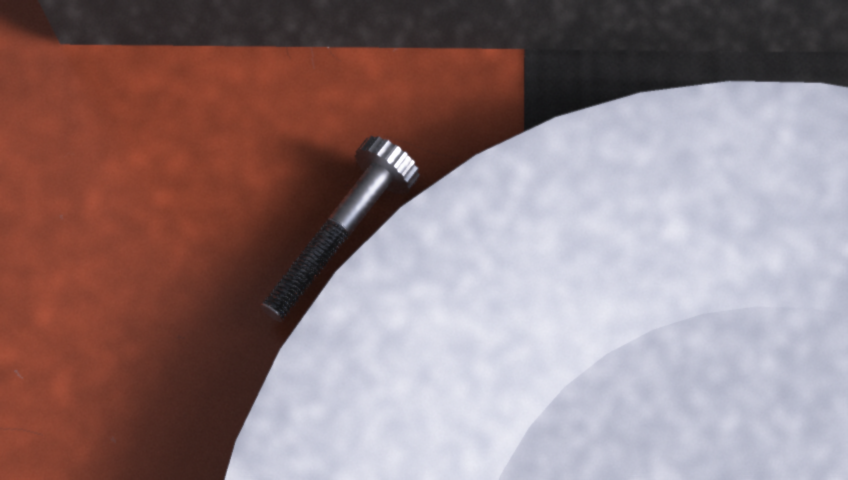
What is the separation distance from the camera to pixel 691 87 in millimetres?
247

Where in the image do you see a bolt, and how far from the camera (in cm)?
[344, 219], 24.1 cm

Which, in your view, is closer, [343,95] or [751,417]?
[751,417]

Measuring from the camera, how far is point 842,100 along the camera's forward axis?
0.245 m

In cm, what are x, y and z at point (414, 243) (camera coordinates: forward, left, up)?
(23.3, 0.2, -0.1)

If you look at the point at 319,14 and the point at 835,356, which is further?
the point at 319,14

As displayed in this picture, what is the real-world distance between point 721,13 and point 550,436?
10.3 cm

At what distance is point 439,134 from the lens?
262 mm

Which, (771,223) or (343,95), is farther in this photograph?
(343,95)

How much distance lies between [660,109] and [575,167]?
0.075 ft

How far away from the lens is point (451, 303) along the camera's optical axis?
0.755 feet

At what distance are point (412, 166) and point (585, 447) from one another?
0.226 ft

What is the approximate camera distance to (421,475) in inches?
8.59

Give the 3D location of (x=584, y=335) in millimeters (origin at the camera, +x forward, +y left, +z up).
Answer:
(233, -32, -19)

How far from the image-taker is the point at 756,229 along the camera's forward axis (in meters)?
0.239

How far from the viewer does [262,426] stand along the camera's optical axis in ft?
0.708

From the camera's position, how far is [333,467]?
0.707ft

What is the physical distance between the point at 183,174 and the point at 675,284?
110 millimetres
